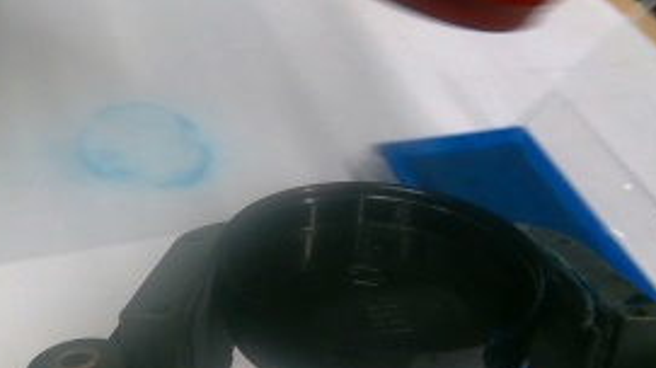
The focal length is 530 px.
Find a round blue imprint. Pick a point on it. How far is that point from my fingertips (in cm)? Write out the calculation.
Where the fingertips would meet: at (370, 280), depth ≈ 11.2 cm
Round blue imprint: at (141, 146), depth ≈ 20.2 cm
Forward = object depth − fingertip depth = 20.2 − 11.2 = 9.0 cm
Right of the fingertips ≈ -8.1 cm
Down from the fingertips ≈ -4.6 cm
Distance = √(forward² + right² + down²) = √(9.0² + (-8.1)² + (-4.6)²) = 13.0 cm
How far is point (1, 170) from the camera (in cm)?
17.9
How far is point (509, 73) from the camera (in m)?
0.311
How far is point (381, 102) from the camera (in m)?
0.259
